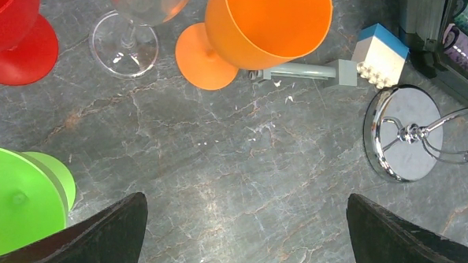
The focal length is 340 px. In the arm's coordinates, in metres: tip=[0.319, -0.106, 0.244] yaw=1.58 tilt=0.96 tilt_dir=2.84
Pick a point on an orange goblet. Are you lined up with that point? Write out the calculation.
Orange goblet: pixel (268, 12)
Spot straight below the gripper: (161, 180)
Offset right in the image ~ 0.072 m
Offset up in the image ~ 0.146 m
Image right, in the arm's axes = (cos(yaw), sin(yaw)) = (cos(1.58), sin(1.58)) = (-0.009, 1.000)
Image up, in the arm's axes = (-sin(yaw), cos(yaw)) = (-1.000, -0.009)
Move = offset right * image right + offset up * image up = 0.072 * (-0.009, 1.000) + 0.146 * (-1.000, -0.009) = (-0.147, 0.071) m
Goal = tip + move = (0.319, -0.106) + (-0.147, 0.071) = (0.172, -0.035) m
Distance to move = sqrt((-0.147)**2 + 0.071**2) = 0.163 m
Lined up (within 0.02 m)? 0.163 >= 0.02, so no
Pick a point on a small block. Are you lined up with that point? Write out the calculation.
Small block: pixel (380, 50)
Spot straight below the gripper: (161, 180)
Offset right in the image ~ 0.277 m
Offset up in the image ~ 0.164 m
Image right, in the arm's axes = (cos(yaw), sin(yaw)) = (cos(1.58), sin(1.58)) = (-0.009, 1.000)
Image up, in the arm's axes = (-sin(yaw), cos(yaw)) = (-1.000, -0.009)
Move = offset right * image right + offset up * image up = 0.277 * (-0.009, 1.000) + 0.164 * (-1.000, -0.009) = (-0.166, 0.276) m
Goal = tip + move = (0.319, -0.106) + (-0.166, 0.276) = (0.153, 0.170) m
Distance to move = sqrt((-0.166)**2 + 0.276**2) = 0.322 m
Lined up (within 0.02 m)? 0.322 >= 0.02, so no
